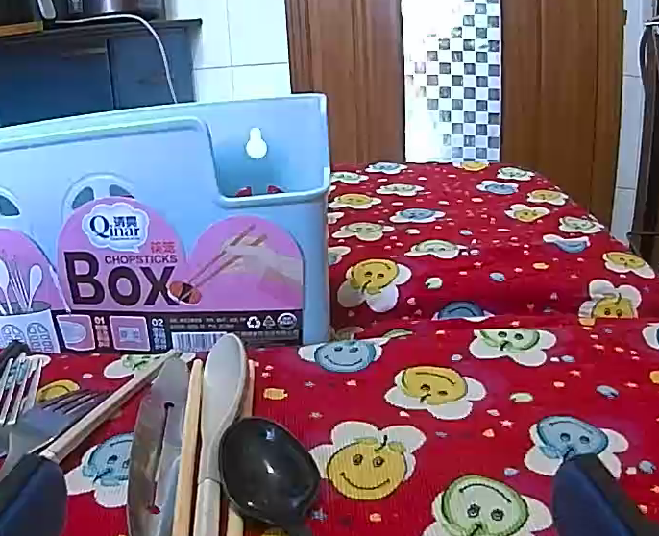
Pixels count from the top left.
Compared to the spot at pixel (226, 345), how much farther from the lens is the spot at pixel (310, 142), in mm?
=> 54 millimeters
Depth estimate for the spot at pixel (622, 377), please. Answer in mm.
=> 224 millimeters
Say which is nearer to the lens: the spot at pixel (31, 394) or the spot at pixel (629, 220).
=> the spot at pixel (31, 394)
